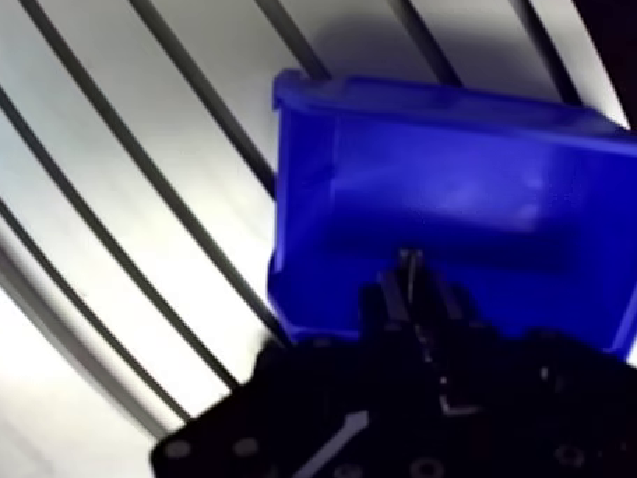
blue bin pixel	[495, 192]
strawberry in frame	no
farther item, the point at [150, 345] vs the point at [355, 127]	point at [150, 345]
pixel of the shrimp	not in view
